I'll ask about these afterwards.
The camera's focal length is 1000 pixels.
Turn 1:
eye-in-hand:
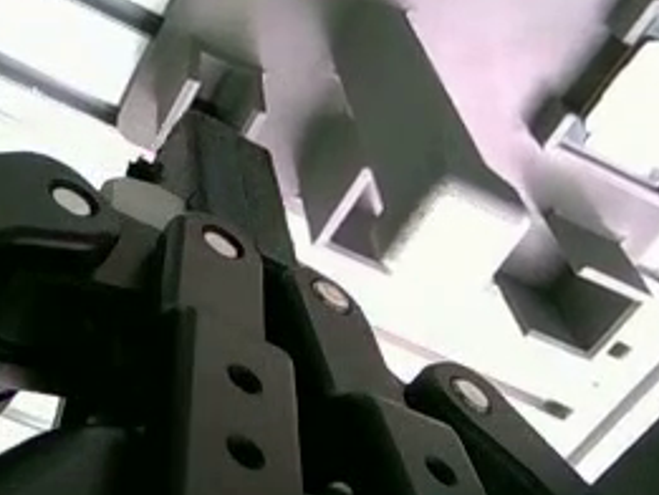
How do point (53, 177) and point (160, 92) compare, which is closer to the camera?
Point (53, 177)

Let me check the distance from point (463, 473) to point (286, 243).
4.8 cm

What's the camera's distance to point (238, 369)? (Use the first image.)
9.9 cm

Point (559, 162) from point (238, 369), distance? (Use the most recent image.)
32.7 cm

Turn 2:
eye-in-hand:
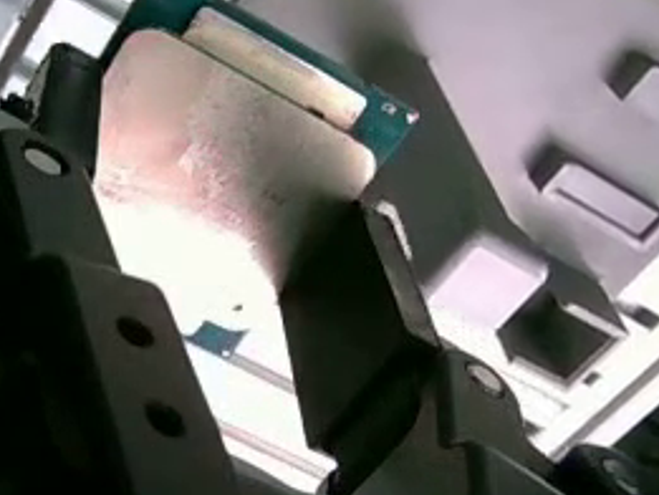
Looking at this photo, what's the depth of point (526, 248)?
28.7 cm

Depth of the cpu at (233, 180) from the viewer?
14.5 cm

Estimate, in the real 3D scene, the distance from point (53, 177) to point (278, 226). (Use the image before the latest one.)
3.9 cm

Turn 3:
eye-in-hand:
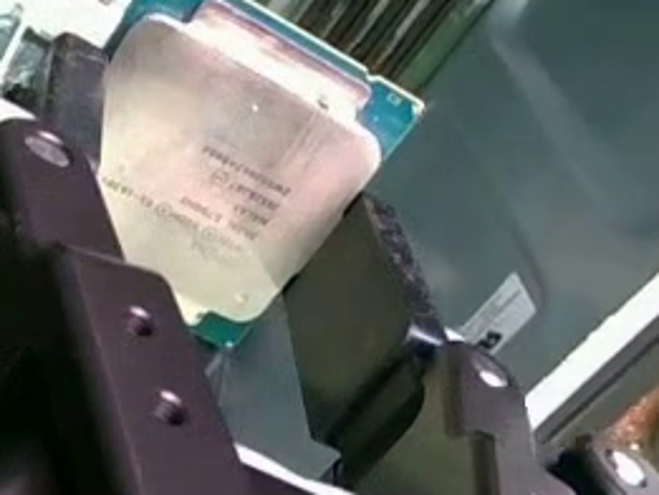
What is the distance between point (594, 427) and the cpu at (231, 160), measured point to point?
10.1 cm

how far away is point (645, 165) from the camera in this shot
22.8 cm

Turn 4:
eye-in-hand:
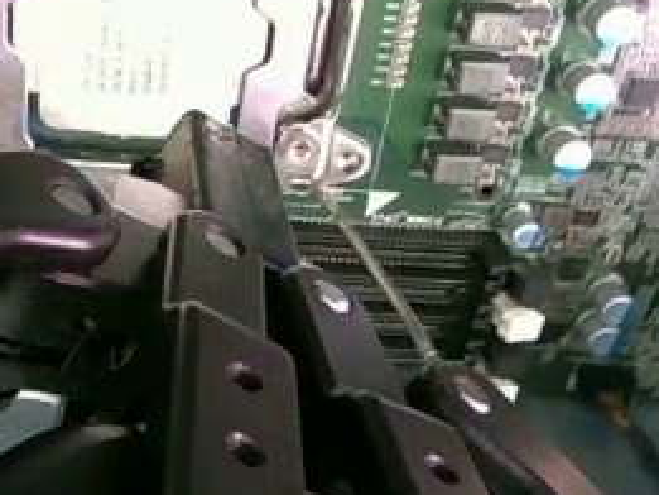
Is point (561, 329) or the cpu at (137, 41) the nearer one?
The cpu at (137, 41)

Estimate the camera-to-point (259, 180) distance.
15.2 cm

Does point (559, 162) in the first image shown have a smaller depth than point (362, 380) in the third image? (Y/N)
N

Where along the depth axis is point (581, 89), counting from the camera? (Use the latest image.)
21.1 cm

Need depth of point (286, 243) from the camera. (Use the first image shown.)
14.3 cm

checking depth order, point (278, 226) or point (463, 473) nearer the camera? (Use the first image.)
Point (463, 473)

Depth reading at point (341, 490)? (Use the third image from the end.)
13.0 cm

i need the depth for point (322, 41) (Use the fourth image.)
19.9 cm

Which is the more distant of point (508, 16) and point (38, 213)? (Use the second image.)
Point (508, 16)

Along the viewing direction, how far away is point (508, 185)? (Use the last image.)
23.1 cm

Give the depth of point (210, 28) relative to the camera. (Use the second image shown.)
13.9 cm

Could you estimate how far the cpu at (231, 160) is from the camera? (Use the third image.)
15.1 cm

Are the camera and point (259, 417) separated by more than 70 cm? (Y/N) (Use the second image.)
N

